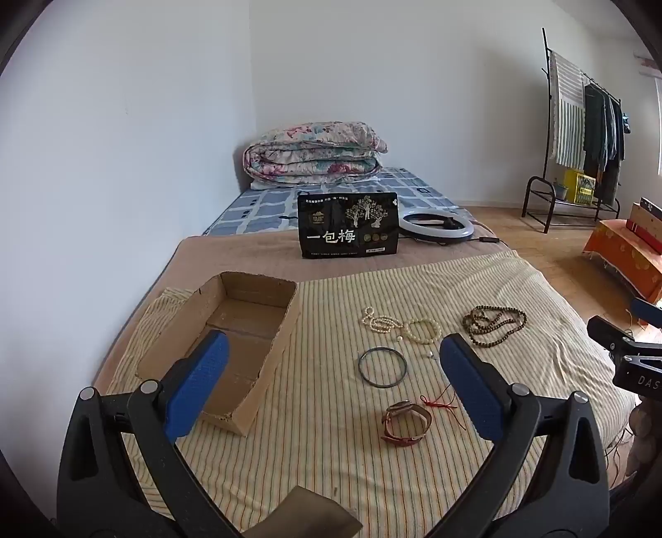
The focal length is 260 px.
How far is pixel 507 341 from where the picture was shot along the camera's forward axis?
34.3cm

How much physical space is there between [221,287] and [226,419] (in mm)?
287

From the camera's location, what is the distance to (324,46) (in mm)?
1255

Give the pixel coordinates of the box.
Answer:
(232, 344)

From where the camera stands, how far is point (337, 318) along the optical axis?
0.43 m

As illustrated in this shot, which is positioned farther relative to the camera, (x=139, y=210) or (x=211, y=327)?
(x=139, y=210)

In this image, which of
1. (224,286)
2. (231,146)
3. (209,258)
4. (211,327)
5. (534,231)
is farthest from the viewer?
(534,231)

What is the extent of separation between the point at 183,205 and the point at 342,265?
21.75 inches

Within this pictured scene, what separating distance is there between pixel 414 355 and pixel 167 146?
0.81m

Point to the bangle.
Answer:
[383, 367]

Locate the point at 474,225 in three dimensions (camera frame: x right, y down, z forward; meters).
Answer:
(0.470, -0.117, 0.747)

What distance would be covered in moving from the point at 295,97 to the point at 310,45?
41.0cm

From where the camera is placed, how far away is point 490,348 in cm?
33.9

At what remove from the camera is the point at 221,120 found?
96.3cm

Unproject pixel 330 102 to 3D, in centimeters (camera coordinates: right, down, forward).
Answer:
(-1.1, -105.6, 147.4)

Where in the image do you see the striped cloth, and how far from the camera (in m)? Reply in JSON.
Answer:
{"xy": [331, 476], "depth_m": 0.206}

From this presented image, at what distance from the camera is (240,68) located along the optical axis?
1.11 meters

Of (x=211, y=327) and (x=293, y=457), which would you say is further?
(x=211, y=327)

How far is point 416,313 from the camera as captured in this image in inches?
16.78

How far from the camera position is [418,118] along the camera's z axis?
60.80 inches
